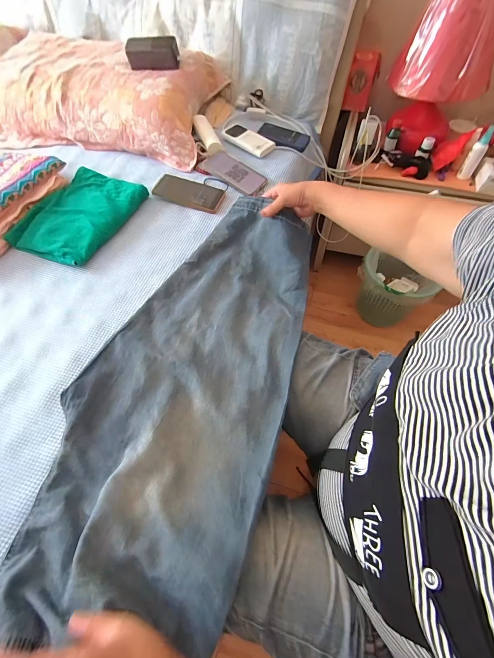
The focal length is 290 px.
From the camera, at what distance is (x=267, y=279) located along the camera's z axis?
610 millimetres

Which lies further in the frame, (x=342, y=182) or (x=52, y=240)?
(x=342, y=182)

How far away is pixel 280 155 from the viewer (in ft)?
2.64

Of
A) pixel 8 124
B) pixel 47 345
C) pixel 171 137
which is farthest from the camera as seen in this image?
pixel 8 124

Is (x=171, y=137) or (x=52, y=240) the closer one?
(x=52, y=240)

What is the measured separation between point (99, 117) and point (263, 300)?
66.6 cm

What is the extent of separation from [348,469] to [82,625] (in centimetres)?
31.1

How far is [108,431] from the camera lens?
0.43 m

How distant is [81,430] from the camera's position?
426 mm

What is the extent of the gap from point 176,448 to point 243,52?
1077 mm

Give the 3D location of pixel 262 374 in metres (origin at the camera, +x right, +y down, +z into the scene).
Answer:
(0.025, 0.076, 0.476)

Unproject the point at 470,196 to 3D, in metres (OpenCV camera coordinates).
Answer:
(0.658, -0.389, 0.862)

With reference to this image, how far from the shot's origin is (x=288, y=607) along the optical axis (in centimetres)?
34.0

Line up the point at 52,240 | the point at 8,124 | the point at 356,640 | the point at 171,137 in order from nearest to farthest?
the point at 356,640, the point at 52,240, the point at 171,137, the point at 8,124

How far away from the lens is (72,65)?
82.8 centimetres

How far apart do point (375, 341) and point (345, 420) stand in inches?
27.04

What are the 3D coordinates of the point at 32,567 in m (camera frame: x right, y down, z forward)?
(-0.252, 0.282, 0.338)

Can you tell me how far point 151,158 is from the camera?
0.81 m

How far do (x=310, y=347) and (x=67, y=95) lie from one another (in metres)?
0.91

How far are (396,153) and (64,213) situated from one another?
3.177 feet

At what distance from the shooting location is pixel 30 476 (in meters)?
0.41

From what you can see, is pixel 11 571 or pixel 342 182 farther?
pixel 342 182

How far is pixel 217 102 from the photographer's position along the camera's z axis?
0.93 metres
